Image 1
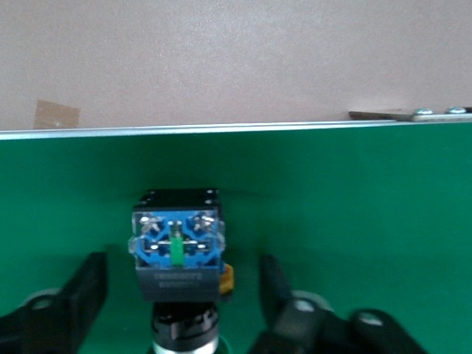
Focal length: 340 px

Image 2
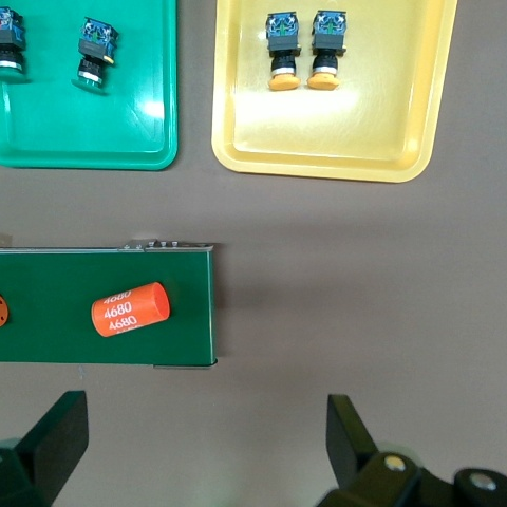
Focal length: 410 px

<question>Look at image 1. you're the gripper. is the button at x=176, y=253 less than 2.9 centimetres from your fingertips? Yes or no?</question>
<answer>No.</answer>
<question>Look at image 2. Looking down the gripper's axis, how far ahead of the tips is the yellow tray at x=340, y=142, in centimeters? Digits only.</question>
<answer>37.4</answer>
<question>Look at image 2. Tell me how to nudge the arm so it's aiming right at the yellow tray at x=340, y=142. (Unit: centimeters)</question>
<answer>14.4 to the right, then 16.1 up</answer>
